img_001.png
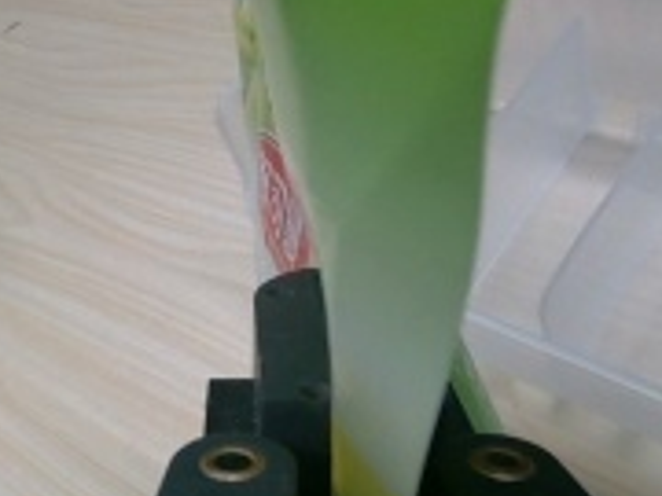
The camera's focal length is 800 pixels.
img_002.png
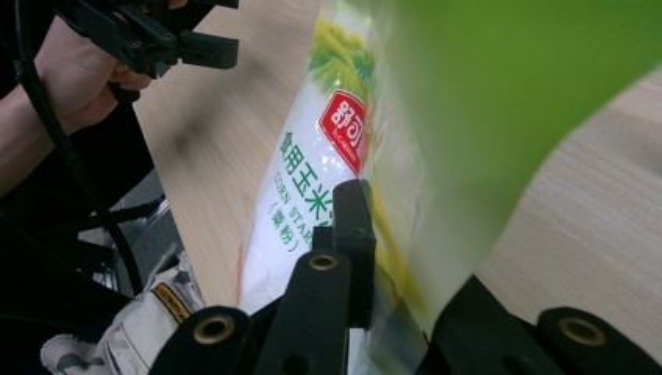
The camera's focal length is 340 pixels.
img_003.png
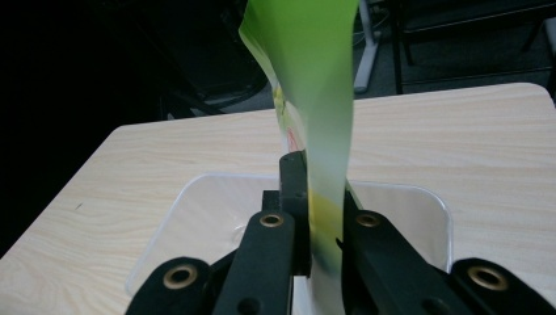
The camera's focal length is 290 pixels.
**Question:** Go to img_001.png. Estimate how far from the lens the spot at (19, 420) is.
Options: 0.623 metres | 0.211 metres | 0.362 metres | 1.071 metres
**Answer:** 0.362 metres

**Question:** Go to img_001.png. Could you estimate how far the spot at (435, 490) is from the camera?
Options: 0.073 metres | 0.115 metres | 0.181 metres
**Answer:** 0.073 metres

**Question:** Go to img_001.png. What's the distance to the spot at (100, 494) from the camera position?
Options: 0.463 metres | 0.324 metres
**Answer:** 0.324 metres

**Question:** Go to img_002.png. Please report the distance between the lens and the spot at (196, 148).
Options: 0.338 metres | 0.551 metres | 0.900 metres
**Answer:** 0.338 metres

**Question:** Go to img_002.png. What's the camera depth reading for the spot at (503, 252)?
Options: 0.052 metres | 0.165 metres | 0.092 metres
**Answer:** 0.165 metres

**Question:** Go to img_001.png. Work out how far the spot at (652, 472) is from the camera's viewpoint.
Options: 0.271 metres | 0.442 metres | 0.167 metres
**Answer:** 0.271 metres

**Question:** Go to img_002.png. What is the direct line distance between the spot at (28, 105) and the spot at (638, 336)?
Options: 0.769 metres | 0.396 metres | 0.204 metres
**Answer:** 0.396 metres

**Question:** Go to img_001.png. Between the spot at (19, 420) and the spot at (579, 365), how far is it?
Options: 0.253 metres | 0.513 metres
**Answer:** 0.253 metres

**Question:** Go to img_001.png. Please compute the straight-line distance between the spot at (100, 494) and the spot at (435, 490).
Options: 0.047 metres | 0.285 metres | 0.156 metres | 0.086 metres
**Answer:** 0.285 metres

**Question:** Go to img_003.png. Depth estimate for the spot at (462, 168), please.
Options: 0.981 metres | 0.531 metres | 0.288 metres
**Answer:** 0.288 metres

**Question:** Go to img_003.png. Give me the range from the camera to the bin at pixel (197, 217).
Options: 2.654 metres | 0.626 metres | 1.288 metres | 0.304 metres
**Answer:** 0.304 metres

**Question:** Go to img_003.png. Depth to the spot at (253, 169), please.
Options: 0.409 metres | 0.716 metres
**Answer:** 0.409 metres

